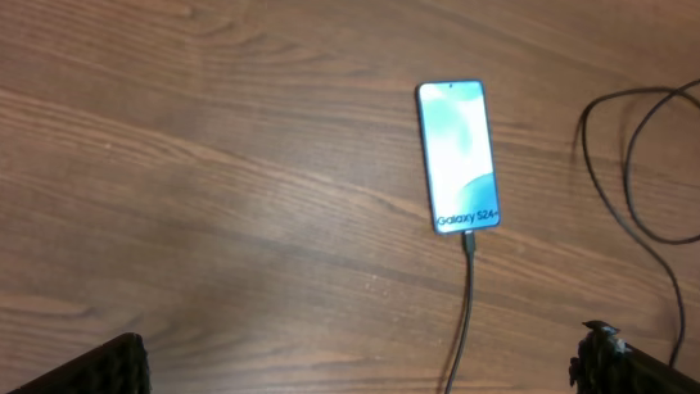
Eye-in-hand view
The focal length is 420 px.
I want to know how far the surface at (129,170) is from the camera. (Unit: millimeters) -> Roughly 369 millimeters from the viewpoint.
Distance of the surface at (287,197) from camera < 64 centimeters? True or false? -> True
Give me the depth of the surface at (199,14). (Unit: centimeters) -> Somewhere near 39.2 centimeters.
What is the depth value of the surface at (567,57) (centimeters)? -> About 48.7 centimeters.
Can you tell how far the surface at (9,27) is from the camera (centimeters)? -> I'd estimate 35.5 centimeters.
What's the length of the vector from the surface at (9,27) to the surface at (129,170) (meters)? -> Best guess: 0.152 meters.
